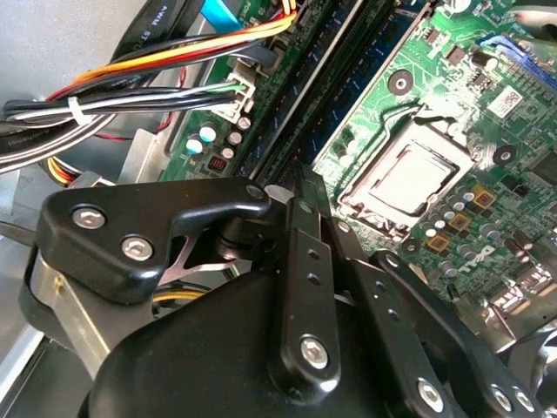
Q: i wonder if the square silver processor is wider than 10 cm
(Y/N)
A: N.
